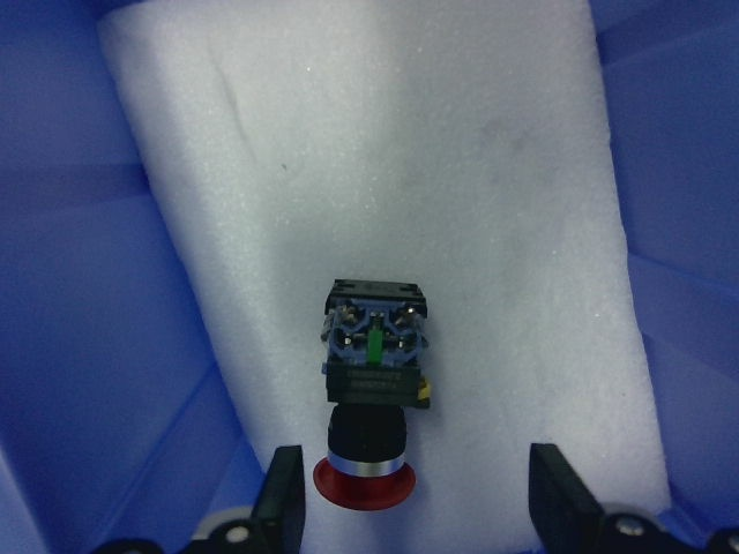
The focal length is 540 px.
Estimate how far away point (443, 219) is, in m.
0.207
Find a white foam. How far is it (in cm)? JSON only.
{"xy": [419, 141], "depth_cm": 20.1}
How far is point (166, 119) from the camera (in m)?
0.200
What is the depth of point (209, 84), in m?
0.198
